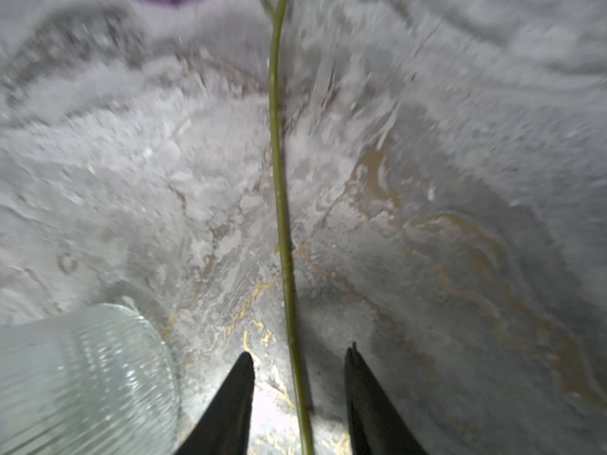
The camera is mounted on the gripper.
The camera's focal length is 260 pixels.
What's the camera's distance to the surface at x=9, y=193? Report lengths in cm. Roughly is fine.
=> 16
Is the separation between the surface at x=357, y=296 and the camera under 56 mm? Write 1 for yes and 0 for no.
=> 0
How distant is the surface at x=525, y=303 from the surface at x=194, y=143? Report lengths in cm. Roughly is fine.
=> 17
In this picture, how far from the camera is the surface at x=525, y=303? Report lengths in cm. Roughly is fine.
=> 10
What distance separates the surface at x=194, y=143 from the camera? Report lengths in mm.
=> 137
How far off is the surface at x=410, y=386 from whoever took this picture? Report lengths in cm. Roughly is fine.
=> 11
